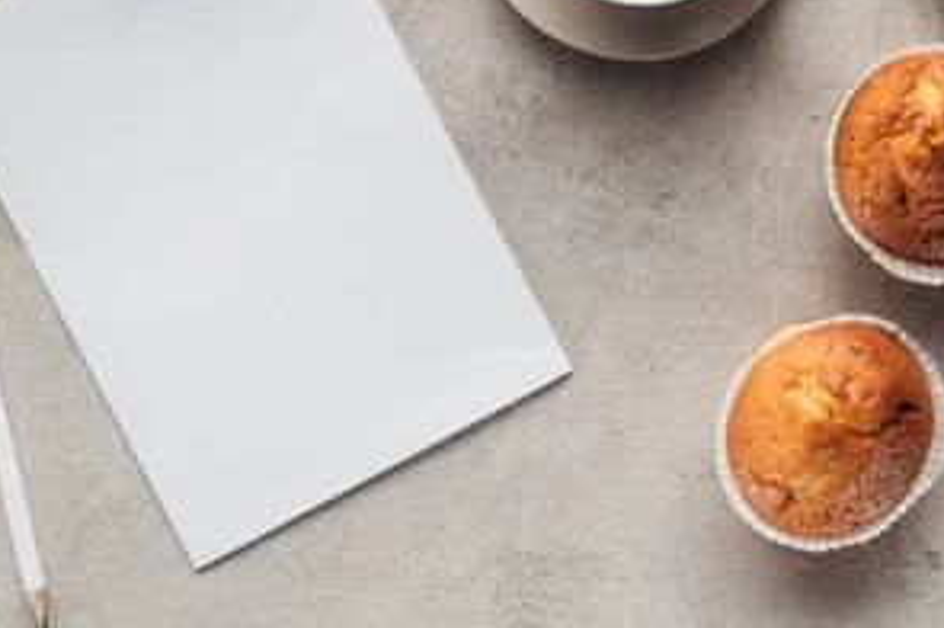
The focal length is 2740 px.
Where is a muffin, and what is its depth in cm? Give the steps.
Pixel: (830, 430)
Edges: (776, 527), (884, 328)
Size in pixels = sqrt((884 - 776)**2 + (527 - 328)**2) = 226 px
True size ~ 7.6 cm
Depth = focal length * true size / size in pixels = 2740 * 7.6 / 226 = 92.1 cm
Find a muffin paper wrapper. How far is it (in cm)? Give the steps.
Pixel: (900, 504)
Edges: (734, 511), (942, 379)
Size in pixels = sqrt((942 - 734)**2 + (511 - 379)**2) = 246 px
True size ~ 8.4 cm
Depth = focal length * true size / size in pixels = 2740 * 8.4 / 246 = 93.6 cm
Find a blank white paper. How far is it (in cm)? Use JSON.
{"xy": [241, 206], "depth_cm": 97.3}
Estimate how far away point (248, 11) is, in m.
0.97
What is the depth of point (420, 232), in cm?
97.2
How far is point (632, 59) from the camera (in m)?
0.96
